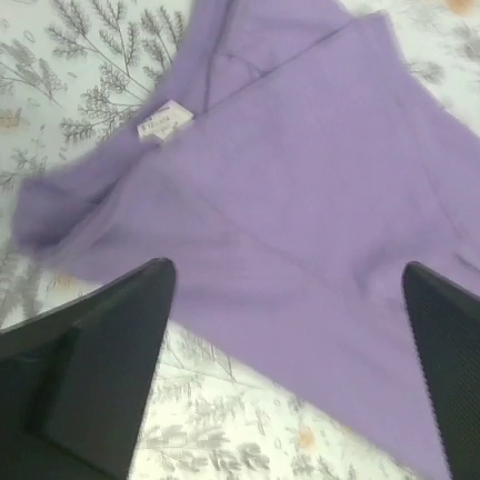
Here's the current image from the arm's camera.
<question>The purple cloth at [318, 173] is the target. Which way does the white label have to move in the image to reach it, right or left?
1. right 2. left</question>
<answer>1</answer>
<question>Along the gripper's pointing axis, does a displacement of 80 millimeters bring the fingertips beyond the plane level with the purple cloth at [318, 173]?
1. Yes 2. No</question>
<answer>2</answer>
